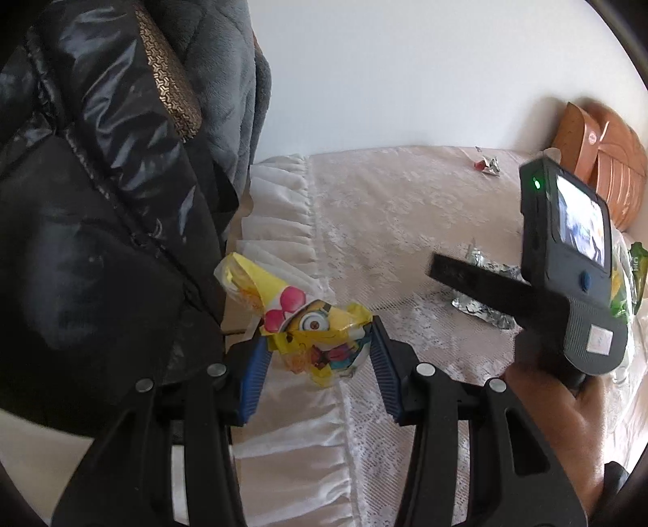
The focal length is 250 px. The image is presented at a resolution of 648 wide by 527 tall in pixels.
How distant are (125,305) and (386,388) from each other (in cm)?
11.9

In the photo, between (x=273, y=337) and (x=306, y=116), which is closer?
(x=273, y=337)

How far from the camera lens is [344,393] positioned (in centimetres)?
18.3

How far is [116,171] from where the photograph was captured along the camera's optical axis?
0.248 ft

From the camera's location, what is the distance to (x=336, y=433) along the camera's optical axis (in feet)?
0.532

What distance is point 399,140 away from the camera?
0.404 metres

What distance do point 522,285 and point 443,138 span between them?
43.1cm

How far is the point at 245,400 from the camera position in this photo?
0.066m

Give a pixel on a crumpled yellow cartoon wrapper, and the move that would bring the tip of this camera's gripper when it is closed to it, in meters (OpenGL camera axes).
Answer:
[312, 328], offset (-0.003, 0.009, 0.032)

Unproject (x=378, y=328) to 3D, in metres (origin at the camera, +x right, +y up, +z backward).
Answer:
(0.024, -0.027, -0.100)

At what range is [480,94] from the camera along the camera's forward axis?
0.322 m

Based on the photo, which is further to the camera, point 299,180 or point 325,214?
point 299,180

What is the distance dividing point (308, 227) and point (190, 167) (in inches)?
6.95

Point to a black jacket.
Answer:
[101, 203]

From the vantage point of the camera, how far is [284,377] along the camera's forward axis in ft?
0.630

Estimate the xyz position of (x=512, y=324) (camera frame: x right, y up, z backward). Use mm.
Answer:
(204, -63, -199)

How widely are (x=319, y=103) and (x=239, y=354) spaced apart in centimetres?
38.8

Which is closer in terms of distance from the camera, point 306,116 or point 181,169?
point 181,169

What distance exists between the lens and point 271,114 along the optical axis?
34.4cm
